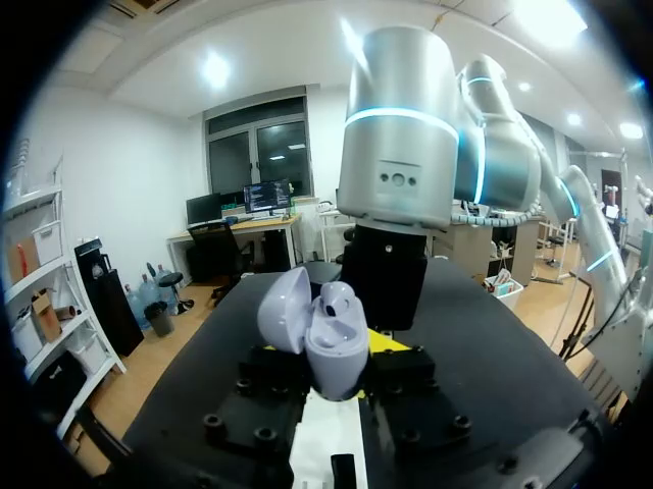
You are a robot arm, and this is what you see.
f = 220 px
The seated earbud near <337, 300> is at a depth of 9.2 centimetres.
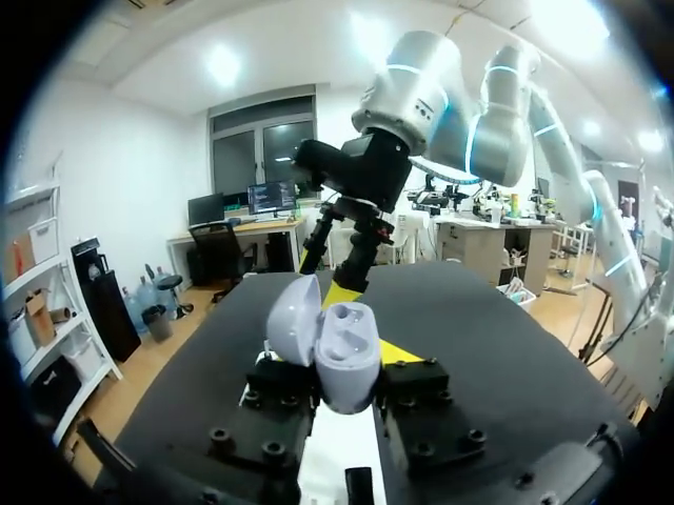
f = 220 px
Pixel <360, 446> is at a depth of 15.5 centimetres.
